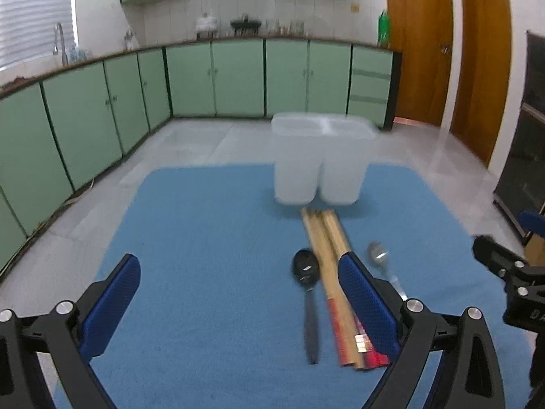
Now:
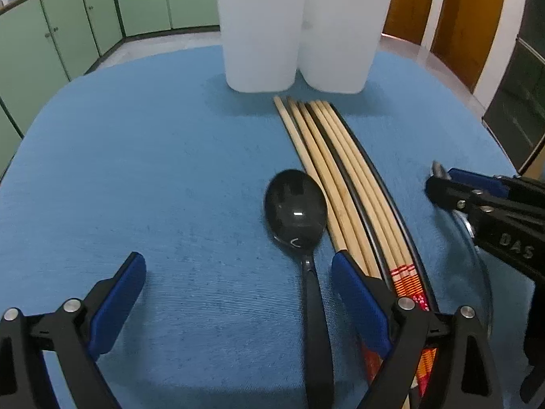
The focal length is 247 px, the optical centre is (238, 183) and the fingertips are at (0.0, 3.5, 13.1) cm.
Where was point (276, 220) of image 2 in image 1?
[295, 271]
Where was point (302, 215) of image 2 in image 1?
[309, 268]
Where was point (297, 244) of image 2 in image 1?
[305, 280]
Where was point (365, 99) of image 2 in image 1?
[359, 206]
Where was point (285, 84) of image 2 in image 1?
[309, 198]
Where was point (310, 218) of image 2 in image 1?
[311, 270]
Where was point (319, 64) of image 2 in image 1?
[329, 187]
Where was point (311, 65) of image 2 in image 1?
[325, 186]
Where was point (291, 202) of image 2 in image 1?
[304, 262]
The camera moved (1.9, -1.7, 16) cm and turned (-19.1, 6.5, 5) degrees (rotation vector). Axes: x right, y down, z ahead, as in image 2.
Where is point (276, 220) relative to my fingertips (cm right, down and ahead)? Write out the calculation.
Match in image 1: (295, 271)
Lens distortion: too large to triangulate
Depth ≈ 13.1 cm
Right of the camera = (x - centre x) * depth / focal length = (276 - 238) * 13.1 / 247 = 2.0 cm
Down from the camera = (y - centre y) * depth / focal length = (220 - 183) * 13.1 / 247 = 2.0 cm
Offset = (right, down, depth) - fingertips = (2.0, 2.0, 13.1) - (0.0, 3.5, 13.1) = (2.0, -1.5, 0.0) cm
If I closed now, would that point be between the fingertips? maybe
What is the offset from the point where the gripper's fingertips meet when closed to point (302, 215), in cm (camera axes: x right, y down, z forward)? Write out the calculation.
Match in image 1: (309, 268)
Lens distortion: too large to triangulate
Depth ≈ 12.9 cm
Right of the camera = (x - centre x) * depth / focal length = (302 - 238) * 12.9 / 247 = 3.3 cm
Down from the camera = (y - centre y) * depth / focal length = (215 - 183) * 12.9 / 247 = 1.7 cm
Offset = (right, down, depth) - fingertips = (3.3, 1.7, 12.9) - (0.0, 3.5, 13.1) = (3.3, -1.8, -0.2) cm
If I closed now, would that point be between the fingertips? maybe
